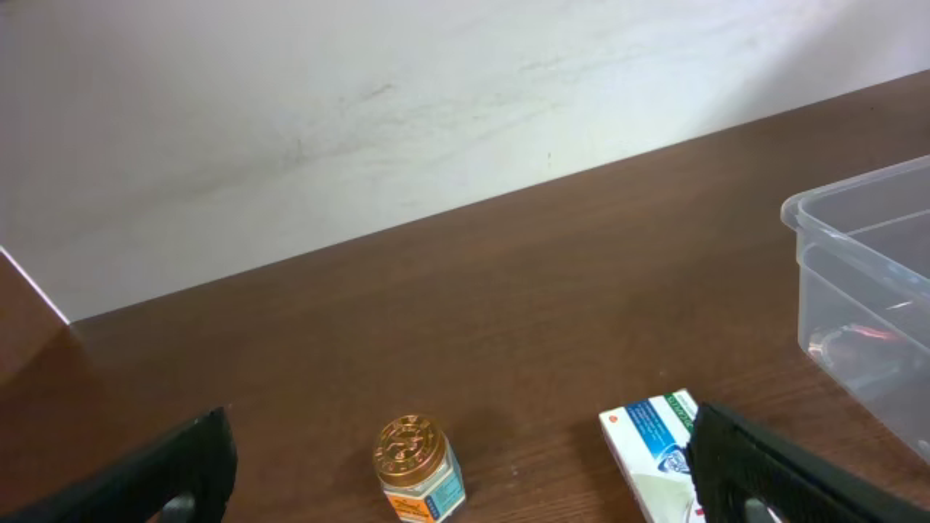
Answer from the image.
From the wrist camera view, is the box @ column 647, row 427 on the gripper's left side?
no

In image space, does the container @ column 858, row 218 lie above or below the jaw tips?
In the shot, the container @ column 858, row 218 is above the jaw tips.

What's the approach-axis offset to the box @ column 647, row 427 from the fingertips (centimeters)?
Looks like 11 cm.

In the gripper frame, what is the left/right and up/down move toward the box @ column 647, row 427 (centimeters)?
Go 10 cm to the right and 11 cm down.

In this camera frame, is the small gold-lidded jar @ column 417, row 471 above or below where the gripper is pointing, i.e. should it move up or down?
Nudge it down.

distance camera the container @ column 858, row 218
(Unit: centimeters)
Maybe 27 cm.

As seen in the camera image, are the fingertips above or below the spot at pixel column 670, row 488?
The fingertips appear above the spot at pixel column 670, row 488 in the camera image.

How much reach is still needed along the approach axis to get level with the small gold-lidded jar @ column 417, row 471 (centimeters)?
Estimated 9 cm.

